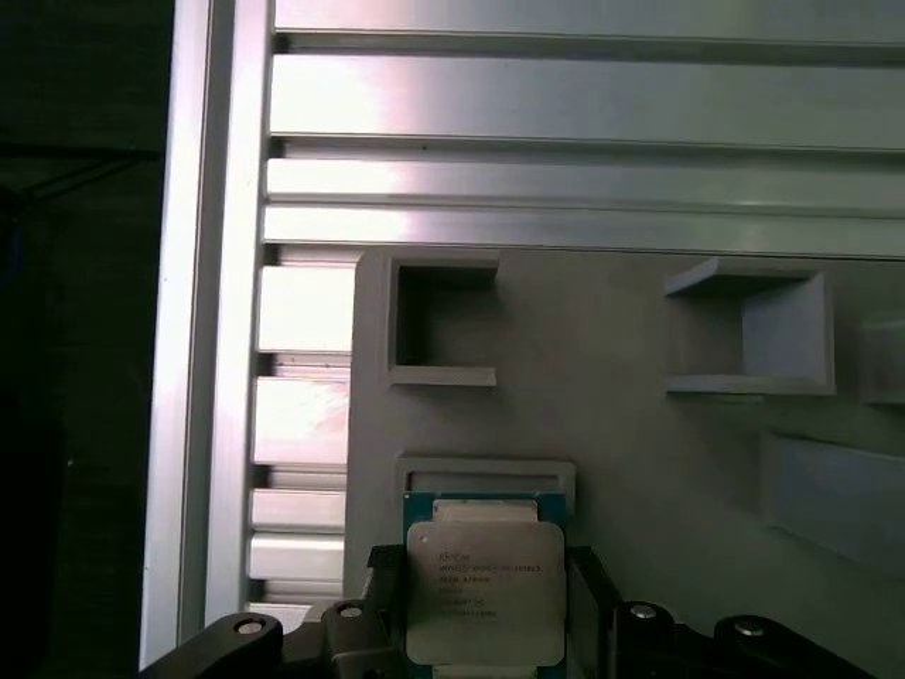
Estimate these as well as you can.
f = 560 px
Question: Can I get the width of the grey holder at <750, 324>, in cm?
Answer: 5.0 centimeters

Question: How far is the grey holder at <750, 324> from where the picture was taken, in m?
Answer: 0.189 meters

